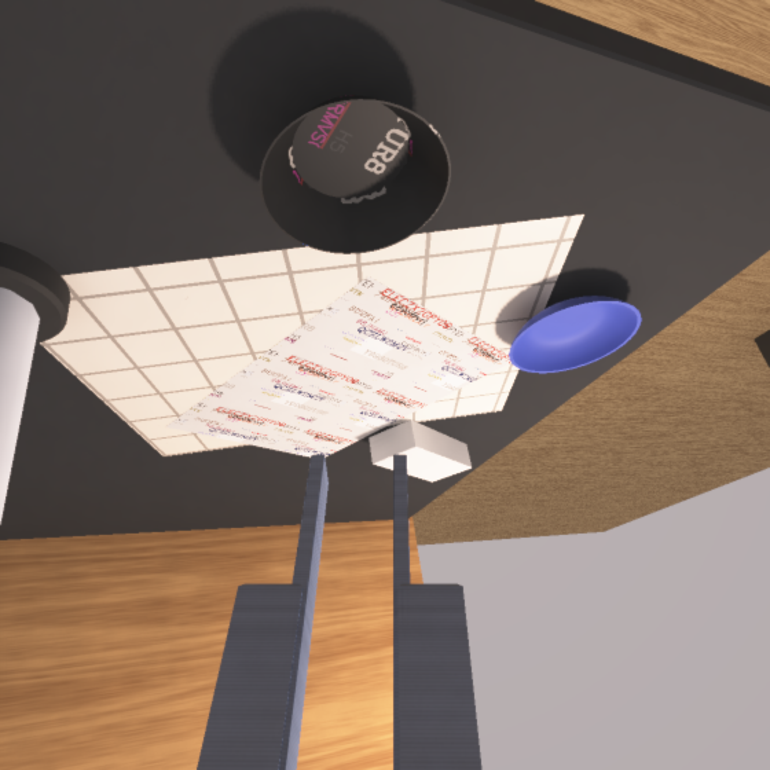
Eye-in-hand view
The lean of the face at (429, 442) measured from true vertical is 0°.
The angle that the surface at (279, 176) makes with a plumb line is 31°.
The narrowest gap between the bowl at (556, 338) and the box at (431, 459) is 6.5 inches.
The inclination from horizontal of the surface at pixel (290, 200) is 59°.
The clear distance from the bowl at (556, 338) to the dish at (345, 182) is 6.3 inches.
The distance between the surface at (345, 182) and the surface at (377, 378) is 9.7 inches.
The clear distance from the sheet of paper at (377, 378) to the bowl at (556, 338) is 0.8 inches.
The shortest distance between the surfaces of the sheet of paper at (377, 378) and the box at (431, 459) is 0.2 inches.
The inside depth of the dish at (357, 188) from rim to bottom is 1.1 inches.
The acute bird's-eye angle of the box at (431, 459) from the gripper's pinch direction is 54°.
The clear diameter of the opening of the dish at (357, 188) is 3.8 inches.
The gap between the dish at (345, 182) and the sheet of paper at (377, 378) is 2.6 inches.
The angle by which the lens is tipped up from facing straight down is 63°.
